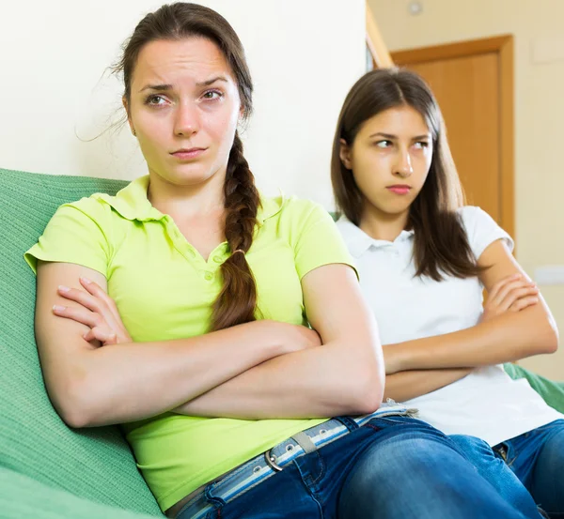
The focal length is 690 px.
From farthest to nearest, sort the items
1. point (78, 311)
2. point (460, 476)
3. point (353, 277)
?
point (353, 277), point (78, 311), point (460, 476)

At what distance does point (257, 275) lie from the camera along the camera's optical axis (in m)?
1.10

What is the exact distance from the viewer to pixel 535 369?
419 cm

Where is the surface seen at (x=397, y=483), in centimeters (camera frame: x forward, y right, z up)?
(80, 13, -26)

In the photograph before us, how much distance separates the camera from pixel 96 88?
1375mm

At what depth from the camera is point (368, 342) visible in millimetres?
1040

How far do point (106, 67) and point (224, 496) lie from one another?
897mm

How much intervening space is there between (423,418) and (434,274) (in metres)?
0.32

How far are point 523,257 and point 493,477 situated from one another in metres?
3.38

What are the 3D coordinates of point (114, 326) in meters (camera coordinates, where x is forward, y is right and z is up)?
(0.99, -0.24, -0.10)

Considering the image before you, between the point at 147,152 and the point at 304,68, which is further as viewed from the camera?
the point at 304,68

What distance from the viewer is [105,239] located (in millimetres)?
1076

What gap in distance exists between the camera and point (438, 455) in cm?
85

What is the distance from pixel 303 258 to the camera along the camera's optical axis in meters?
1.13

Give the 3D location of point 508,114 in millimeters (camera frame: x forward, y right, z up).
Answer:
(4461, 1463, 943)

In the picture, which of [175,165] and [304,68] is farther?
[304,68]

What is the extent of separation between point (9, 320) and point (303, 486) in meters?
0.45

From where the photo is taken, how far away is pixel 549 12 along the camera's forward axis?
4.34 meters

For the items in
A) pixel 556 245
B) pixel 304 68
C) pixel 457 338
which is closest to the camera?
pixel 457 338

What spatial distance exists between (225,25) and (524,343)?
861 millimetres

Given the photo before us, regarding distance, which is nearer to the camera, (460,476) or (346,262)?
(460,476)

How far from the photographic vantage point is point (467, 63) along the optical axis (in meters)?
4.65

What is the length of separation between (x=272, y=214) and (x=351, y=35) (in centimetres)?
151
